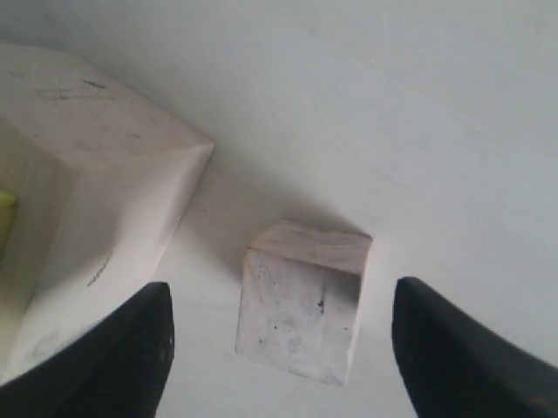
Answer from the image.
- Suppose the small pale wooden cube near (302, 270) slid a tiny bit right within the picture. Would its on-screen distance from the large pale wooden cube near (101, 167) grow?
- yes
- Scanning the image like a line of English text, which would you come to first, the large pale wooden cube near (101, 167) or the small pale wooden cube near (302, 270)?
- the large pale wooden cube
